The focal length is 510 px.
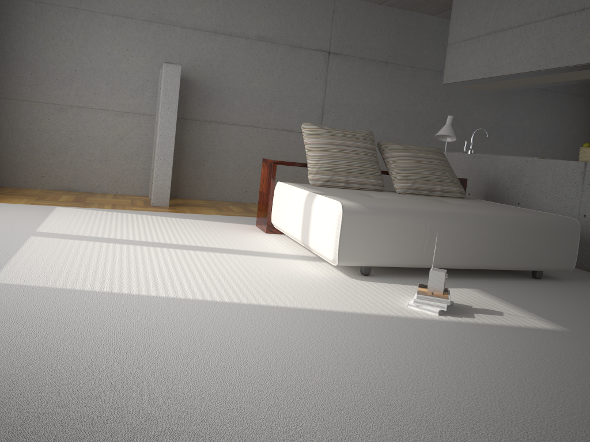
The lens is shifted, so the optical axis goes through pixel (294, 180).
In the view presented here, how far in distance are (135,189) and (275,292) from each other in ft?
14.4

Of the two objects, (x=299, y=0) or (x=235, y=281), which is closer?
(x=235, y=281)

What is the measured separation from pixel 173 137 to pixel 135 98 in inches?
45.0

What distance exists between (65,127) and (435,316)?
5388 mm

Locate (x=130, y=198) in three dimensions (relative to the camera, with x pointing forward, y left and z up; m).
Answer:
(6.49, 2.10, -0.23)

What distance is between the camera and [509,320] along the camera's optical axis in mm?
2925

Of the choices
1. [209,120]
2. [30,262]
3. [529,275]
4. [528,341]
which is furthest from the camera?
[209,120]

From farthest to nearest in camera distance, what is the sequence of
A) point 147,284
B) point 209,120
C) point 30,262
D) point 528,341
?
point 209,120 > point 30,262 > point 147,284 > point 528,341

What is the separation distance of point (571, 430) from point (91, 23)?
258 inches

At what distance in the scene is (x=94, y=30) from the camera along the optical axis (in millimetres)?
6486

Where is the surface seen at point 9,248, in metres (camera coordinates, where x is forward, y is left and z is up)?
(3.36, 1.89, -0.45)

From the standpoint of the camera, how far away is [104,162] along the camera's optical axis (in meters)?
6.67

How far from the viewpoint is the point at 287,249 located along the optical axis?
14.1 ft

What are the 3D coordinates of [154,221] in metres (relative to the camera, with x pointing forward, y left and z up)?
(4.95, 1.36, -0.40)

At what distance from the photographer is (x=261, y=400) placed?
171 cm

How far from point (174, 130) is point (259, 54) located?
1920mm

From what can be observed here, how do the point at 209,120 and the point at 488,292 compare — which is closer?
the point at 488,292

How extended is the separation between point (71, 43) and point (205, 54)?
5.51ft

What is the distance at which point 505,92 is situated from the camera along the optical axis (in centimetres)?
858

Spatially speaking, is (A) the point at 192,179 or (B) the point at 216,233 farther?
(A) the point at 192,179

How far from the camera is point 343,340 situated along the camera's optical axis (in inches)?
92.1

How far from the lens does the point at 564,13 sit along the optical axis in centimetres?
523

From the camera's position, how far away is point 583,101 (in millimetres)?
9130
